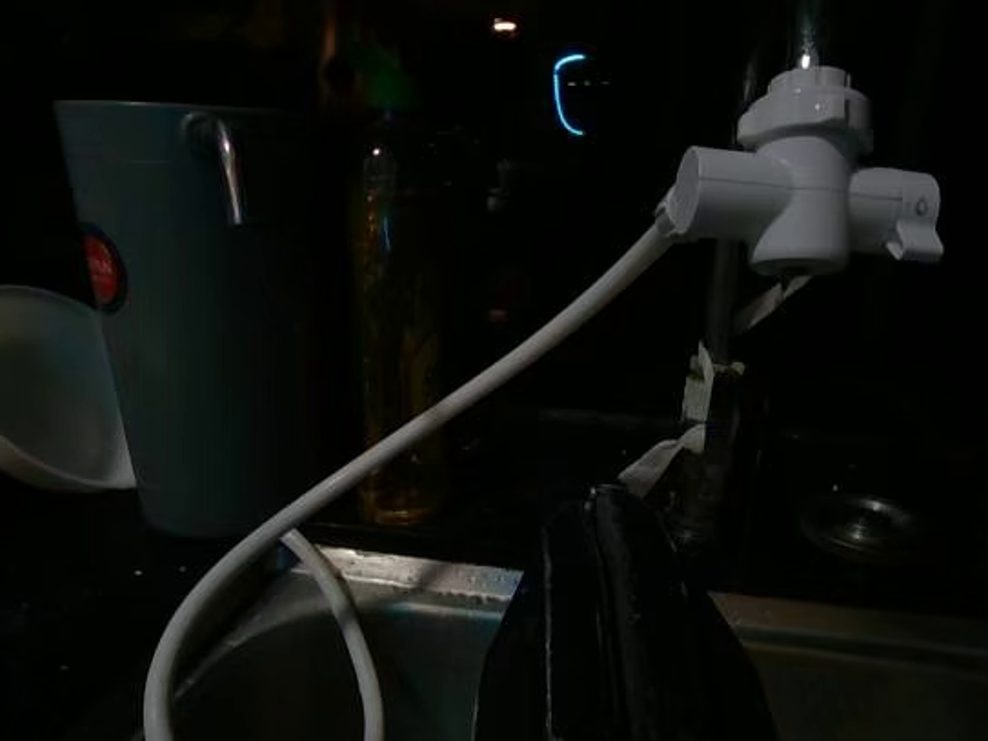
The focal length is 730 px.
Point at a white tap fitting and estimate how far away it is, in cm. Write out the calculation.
Location: (796, 197)
Opposite edges: (784, 73), (806, 274)
Apparent size = √((806 − 784)² + (274 − 73)²) = 202 px
Real size ≈ 6.2 cm
Depth = focal length × real size ÷ apparent size = 730 × 6.2 ÷ 202 = 22.4 cm
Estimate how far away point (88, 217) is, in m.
0.363
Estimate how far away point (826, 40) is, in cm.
22.6
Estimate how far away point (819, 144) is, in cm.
21.8
